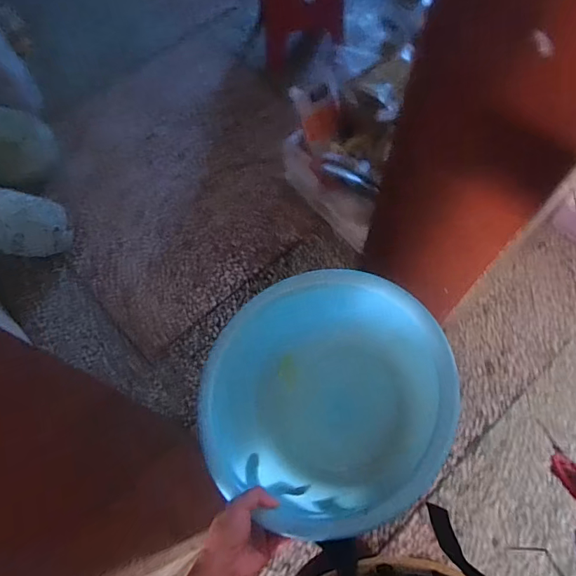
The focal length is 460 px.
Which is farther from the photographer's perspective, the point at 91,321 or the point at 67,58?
the point at 67,58

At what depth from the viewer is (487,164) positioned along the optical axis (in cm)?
85.2

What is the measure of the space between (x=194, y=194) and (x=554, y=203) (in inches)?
48.88

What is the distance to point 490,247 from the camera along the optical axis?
0.985 metres

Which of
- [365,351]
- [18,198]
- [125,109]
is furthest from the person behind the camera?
[125,109]

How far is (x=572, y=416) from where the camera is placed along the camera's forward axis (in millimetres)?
1304

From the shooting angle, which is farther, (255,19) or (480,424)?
(255,19)

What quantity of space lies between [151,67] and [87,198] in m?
0.674

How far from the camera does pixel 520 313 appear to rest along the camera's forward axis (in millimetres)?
1452

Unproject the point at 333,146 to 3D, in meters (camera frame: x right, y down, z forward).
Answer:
(0.146, -0.446, 1.465)

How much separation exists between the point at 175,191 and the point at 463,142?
1.112 m

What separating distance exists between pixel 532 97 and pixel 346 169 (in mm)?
681

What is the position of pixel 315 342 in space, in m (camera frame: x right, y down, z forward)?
(0.038, 0.076, 0.626)

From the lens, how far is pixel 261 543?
475 millimetres

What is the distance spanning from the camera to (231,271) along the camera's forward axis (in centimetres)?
154.6

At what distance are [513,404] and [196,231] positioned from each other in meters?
1.178

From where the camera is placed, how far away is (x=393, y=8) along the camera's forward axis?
6.414 ft

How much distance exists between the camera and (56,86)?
1.900 m

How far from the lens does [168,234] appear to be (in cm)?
161.9

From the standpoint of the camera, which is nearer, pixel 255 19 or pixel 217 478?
pixel 217 478

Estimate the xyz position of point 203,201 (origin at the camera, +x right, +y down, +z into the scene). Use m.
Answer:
(-0.303, -0.310, 1.663)

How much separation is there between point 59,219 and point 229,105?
78.8 centimetres

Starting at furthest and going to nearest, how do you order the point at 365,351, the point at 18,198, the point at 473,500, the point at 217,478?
the point at 18,198 → the point at 473,500 → the point at 365,351 → the point at 217,478
